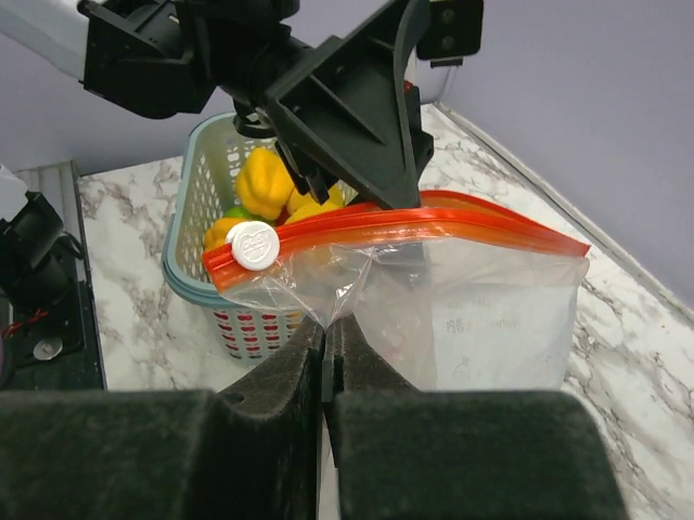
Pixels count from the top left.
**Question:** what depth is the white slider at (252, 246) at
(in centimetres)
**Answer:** 13.5 centimetres

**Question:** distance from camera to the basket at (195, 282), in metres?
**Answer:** 0.352 metres

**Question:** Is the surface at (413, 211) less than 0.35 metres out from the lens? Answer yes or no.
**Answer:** yes

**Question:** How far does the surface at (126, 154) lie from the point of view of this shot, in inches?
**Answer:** 29.5 inches

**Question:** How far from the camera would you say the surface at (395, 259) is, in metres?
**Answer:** 0.148 metres

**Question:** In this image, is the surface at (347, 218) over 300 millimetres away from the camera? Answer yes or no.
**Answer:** no

